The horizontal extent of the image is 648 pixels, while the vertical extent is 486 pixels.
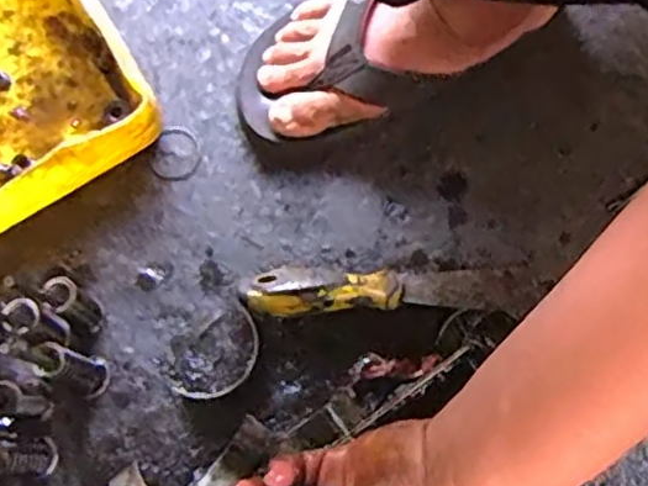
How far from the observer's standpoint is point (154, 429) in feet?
1.734

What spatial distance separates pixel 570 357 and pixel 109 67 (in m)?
0.439

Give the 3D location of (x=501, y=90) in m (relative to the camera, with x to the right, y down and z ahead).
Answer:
(0.133, -0.113, 0.579)

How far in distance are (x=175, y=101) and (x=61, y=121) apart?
86mm

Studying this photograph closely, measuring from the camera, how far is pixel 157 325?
0.549m

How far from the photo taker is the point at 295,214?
1.850ft

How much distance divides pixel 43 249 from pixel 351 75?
0.253 metres

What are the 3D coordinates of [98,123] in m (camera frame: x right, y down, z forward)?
(-0.167, -0.088, 0.594)

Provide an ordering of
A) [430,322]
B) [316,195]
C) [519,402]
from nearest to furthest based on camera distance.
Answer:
[519,402]
[430,322]
[316,195]

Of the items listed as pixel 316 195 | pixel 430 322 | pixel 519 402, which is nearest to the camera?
pixel 519 402

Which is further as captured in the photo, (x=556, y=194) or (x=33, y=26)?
(x=33, y=26)

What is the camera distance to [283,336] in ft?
1.766

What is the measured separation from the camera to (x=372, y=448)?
0.333 m

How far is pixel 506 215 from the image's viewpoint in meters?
0.550

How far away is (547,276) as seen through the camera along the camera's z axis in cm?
52.4

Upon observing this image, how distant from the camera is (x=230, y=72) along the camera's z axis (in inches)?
23.60

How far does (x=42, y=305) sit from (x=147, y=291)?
0.075m

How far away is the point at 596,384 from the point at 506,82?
0.354m

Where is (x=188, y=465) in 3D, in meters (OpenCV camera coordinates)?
(-0.091, 0.151, 0.520)

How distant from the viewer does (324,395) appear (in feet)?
1.711

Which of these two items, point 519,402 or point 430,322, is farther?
point 430,322

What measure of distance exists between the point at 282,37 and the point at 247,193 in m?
0.116

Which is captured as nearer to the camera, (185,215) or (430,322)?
(430,322)
